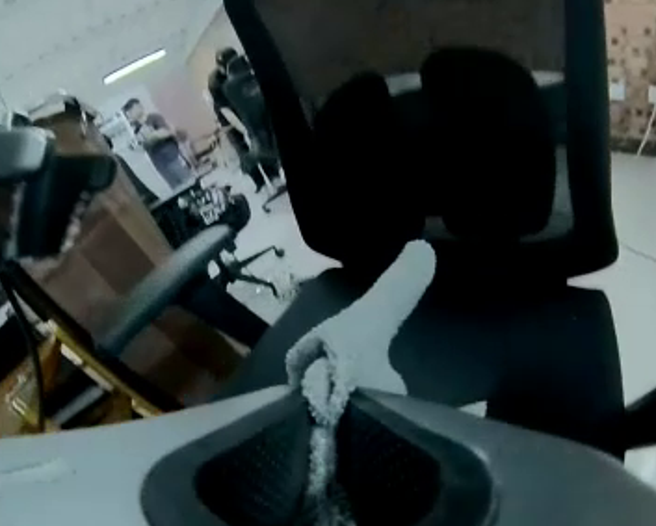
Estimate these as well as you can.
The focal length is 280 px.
<question>I'd like the distance from the camera to the backrest located at (422, 13).
A. 0.134 m
B. 0.233 m</question>
<answer>B</answer>
<question>How far is the surface at (463, 49) from me, looking through this camera?
A. 0.347 m
B. 0.232 m</question>
<answer>B</answer>
<question>Which one is closer to the lens, the surface at (125, 402) or the surface at (301, 246), in this image?
A. the surface at (125, 402)
B. the surface at (301, 246)</question>
<answer>A</answer>
